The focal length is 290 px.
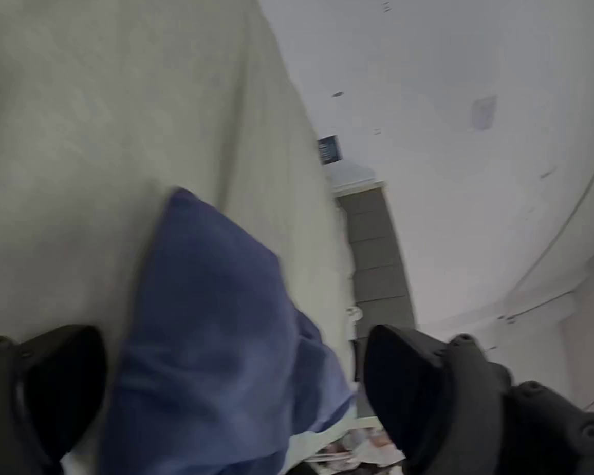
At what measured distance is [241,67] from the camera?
0.34 meters

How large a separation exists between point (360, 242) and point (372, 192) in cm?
32.7

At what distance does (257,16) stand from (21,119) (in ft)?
2.19

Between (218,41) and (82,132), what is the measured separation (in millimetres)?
250

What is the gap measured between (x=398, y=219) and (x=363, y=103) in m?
1.01

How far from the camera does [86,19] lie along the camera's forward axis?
0.09 m

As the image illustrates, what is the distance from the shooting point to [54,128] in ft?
0.27

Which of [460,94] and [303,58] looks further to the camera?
[460,94]

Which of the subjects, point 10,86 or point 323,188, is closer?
point 10,86

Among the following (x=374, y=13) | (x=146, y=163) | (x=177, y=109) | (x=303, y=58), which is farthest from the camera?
(x=303, y=58)

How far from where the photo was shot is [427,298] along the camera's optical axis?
2954 millimetres

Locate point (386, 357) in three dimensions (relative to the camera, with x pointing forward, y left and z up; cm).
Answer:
(9.1, -3.1, -4.0)

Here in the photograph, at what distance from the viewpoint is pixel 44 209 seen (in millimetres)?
79

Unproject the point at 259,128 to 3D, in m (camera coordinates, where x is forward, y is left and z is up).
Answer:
(0.382, 0.050, 0.151)

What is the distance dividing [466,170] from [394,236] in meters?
0.79

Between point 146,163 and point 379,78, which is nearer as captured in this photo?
point 146,163

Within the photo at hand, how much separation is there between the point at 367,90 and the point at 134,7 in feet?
4.12

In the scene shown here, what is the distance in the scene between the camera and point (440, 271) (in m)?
2.83

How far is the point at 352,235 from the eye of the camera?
4.650 ft

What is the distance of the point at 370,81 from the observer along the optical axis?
115.5 cm

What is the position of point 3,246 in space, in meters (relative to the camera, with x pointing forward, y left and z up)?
(0.061, 0.092, -0.007)

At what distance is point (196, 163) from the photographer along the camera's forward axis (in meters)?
0.20

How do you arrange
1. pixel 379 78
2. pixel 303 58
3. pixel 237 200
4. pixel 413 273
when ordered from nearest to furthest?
pixel 237 200
pixel 303 58
pixel 379 78
pixel 413 273
